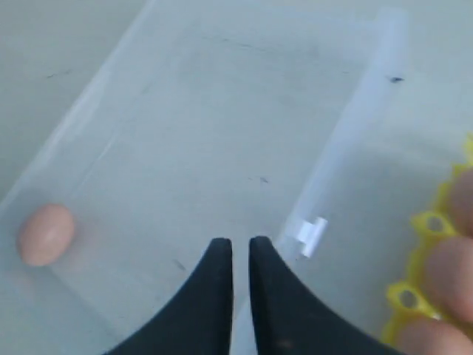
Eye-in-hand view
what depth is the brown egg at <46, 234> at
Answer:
It's about 0.306 m away.
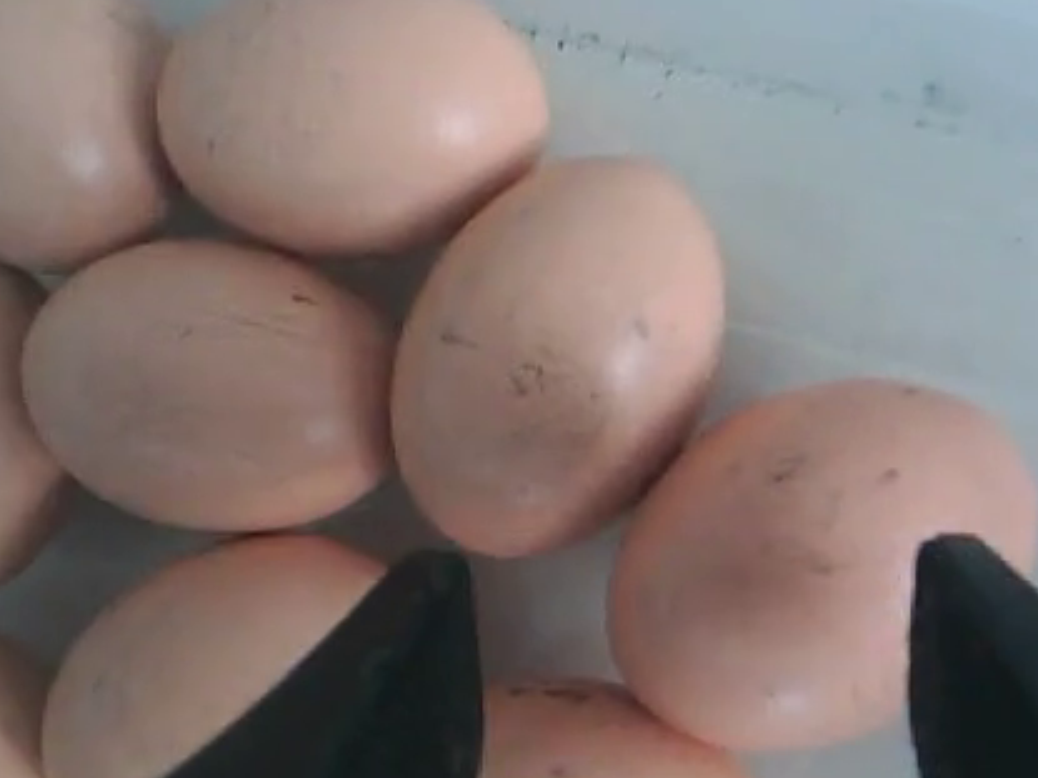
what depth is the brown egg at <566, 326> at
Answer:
It's about 0.152 m away.
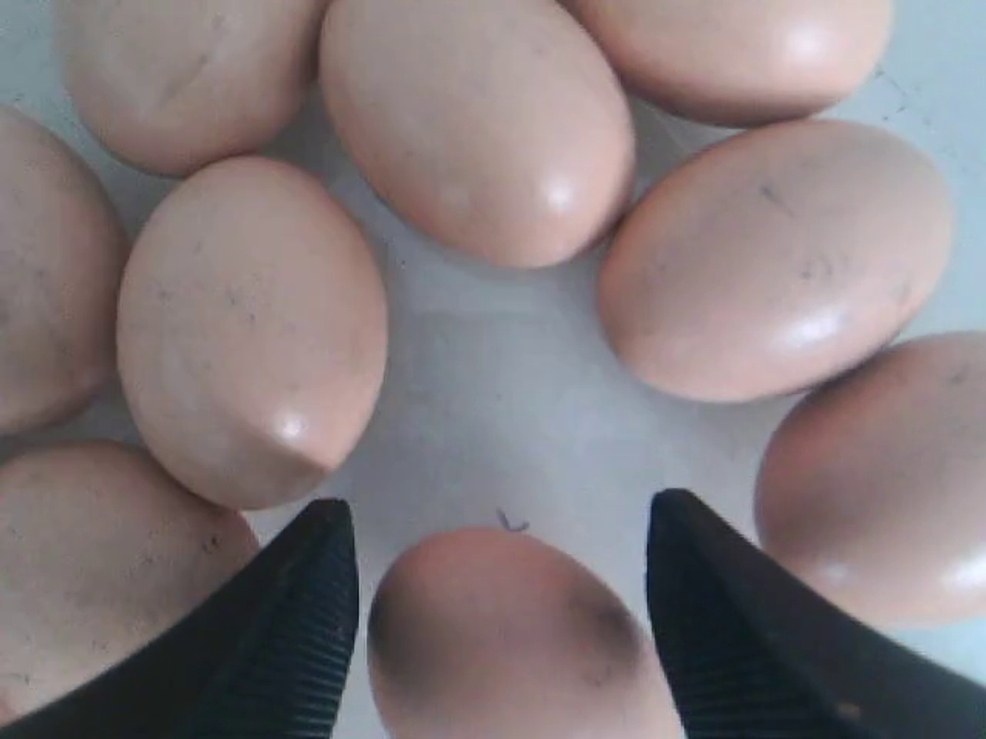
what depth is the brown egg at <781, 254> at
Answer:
It's about 0.106 m away.
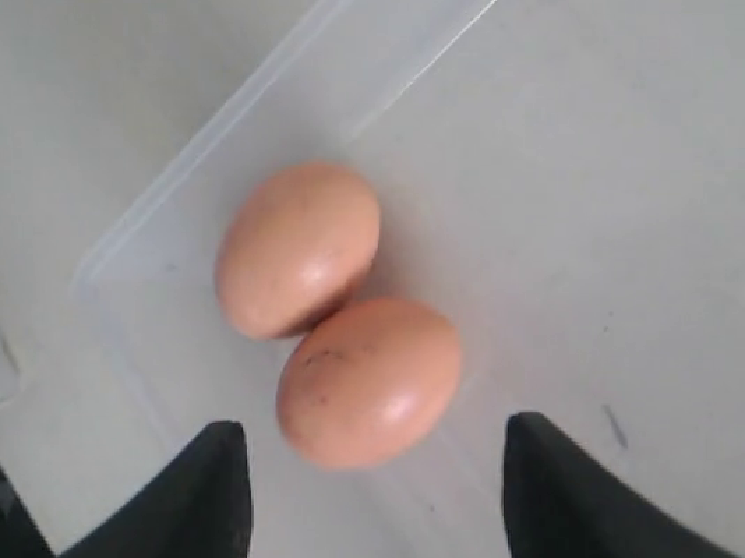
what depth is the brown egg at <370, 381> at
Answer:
It's about 0.173 m away.
